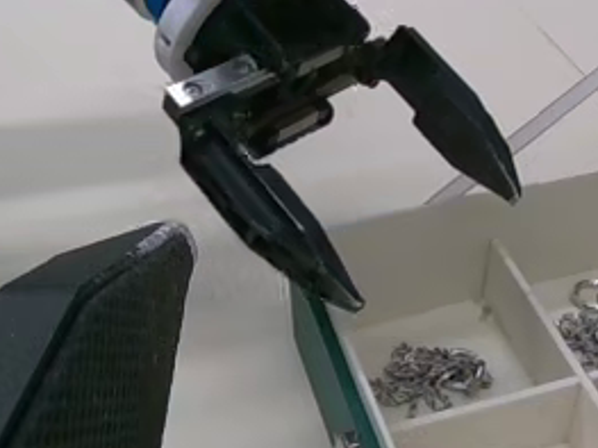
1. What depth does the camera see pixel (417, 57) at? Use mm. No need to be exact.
Pixel (417, 57) appears at a camera distance of 305 mm.
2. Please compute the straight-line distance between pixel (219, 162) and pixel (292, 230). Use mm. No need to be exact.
In the real scene, pixel (219, 162) and pixel (292, 230) are separated by 31 mm, point to point.
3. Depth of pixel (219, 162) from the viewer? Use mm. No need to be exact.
Seen from the camera, pixel (219, 162) lies at a depth of 266 mm.
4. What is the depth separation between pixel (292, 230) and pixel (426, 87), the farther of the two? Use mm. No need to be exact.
The distance from the camera to pixel (426, 87) minus the distance to pixel (292, 230) comes out to 48 mm.
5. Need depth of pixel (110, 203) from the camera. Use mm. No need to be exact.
From the viewpoint of this photo, pixel (110, 203) is 452 mm away.
